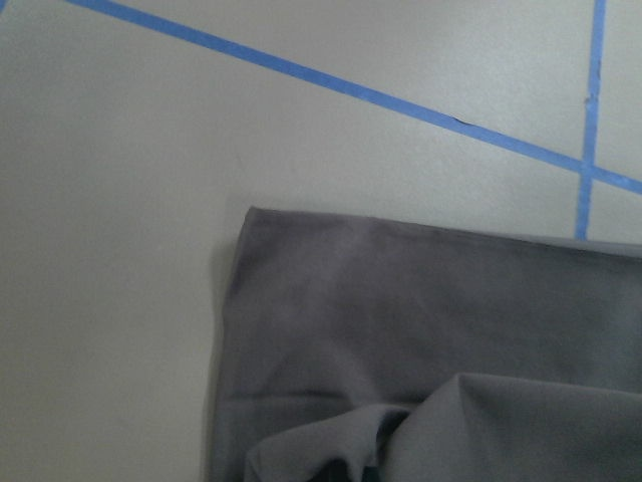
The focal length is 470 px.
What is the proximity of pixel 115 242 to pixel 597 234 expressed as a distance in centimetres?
31.5

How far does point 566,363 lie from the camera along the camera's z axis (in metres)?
0.296

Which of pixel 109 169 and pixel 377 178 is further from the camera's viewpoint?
pixel 377 178

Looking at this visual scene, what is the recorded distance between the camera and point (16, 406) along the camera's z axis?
239 millimetres

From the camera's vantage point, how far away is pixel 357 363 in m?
0.272

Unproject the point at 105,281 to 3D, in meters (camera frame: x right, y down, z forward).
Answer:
(-0.121, 0.021, 0.261)

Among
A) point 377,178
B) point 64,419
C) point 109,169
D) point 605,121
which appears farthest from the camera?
point 605,121

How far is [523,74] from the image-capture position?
34.4 cm

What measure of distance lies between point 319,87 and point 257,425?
21.4cm

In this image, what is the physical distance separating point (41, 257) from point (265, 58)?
0.183 m

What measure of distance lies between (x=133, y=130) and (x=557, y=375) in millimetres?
302

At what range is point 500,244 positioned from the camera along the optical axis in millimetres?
307

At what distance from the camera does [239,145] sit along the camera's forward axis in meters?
0.293

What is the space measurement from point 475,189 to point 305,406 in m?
0.179

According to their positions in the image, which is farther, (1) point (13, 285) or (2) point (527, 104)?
(2) point (527, 104)

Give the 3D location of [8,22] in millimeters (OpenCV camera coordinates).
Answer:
(-193, -137, 286)

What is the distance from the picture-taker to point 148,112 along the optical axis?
0.287 m

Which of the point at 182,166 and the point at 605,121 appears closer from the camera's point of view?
the point at 182,166

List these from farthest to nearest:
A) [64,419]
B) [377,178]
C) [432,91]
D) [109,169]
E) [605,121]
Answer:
[605,121] > [432,91] > [377,178] > [109,169] > [64,419]

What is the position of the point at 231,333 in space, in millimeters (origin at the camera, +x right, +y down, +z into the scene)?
(-51, 51, 264)

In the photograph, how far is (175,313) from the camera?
0.864 ft

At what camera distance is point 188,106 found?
0.293 meters
